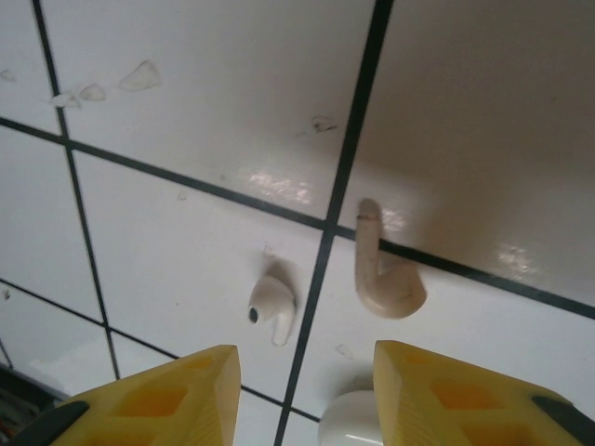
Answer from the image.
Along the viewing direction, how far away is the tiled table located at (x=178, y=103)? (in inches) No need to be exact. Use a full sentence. In camera coordinates, the tiled table located at (x=178, y=103) has a depth of 4 inches.
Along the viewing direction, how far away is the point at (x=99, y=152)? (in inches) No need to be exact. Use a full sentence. In camera coordinates, the point at (x=99, y=152) has a depth of 5 inches.
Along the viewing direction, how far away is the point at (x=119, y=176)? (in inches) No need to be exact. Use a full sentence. In camera coordinates, the point at (x=119, y=176) has a depth of 5 inches.
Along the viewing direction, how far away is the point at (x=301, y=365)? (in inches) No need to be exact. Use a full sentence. In camera coordinates, the point at (x=301, y=365) has a depth of 6 inches.
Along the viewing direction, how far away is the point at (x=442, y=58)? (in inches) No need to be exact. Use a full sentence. In camera coordinates, the point at (x=442, y=58) has a depth of 3 inches.
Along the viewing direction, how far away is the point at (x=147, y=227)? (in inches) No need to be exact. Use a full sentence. In camera coordinates, the point at (x=147, y=227) has a depth of 5 inches.
